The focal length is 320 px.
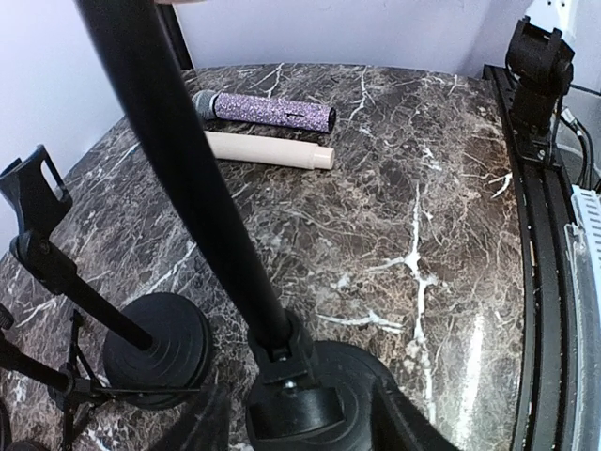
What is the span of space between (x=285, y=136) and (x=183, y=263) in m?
0.222

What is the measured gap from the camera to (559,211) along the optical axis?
27.7cm

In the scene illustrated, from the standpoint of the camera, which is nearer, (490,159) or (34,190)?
(34,190)

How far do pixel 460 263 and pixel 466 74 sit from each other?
1.597ft

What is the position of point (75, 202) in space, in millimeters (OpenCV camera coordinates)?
(-346, -39, 432)

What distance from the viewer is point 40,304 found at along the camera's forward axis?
31.4cm

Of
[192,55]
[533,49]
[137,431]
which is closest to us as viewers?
[137,431]

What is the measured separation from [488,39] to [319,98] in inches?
14.68

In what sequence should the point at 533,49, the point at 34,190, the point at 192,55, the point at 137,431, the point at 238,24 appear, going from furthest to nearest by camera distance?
1. the point at 192,55
2. the point at 238,24
3. the point at 533,49
4. the point at 137,431
5. the point at 34,190

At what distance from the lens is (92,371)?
0.233 meters

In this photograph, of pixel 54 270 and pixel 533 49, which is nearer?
pixel 54 270

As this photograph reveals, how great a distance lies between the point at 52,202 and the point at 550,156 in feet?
1.658

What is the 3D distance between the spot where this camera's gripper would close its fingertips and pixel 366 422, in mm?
30

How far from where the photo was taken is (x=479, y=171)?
334 mm

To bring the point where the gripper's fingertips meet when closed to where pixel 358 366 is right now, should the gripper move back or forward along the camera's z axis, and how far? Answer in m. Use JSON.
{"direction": "forward", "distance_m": 0.122}

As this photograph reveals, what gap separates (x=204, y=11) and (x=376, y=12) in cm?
39.6

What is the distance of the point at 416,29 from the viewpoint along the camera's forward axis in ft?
1.693

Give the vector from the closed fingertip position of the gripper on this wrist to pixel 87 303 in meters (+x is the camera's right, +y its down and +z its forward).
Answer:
(-0.139, -0.003, 0.088)

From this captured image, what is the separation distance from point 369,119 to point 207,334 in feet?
1.140

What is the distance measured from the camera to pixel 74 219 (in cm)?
40.5

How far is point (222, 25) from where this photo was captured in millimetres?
642

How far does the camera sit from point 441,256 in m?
0.277

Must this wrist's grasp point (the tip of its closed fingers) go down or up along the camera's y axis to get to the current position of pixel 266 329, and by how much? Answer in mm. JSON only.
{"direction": "up", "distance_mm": 23}

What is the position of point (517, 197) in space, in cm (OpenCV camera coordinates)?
(25.3, -3.3, 30.1)

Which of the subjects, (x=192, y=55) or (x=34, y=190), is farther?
(x=192, y=55)

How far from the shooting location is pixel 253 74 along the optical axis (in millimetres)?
593

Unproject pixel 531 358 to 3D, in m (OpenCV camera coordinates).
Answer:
(0.196, 0.108, 0.199)
